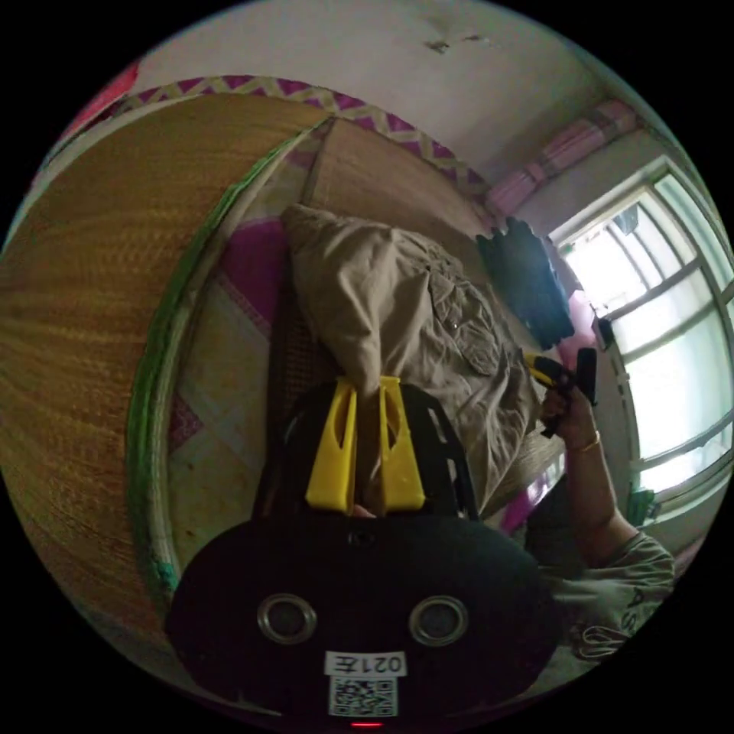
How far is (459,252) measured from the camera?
1.892 ft

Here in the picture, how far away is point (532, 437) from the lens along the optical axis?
0.45 m

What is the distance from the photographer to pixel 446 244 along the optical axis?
1.786 ft
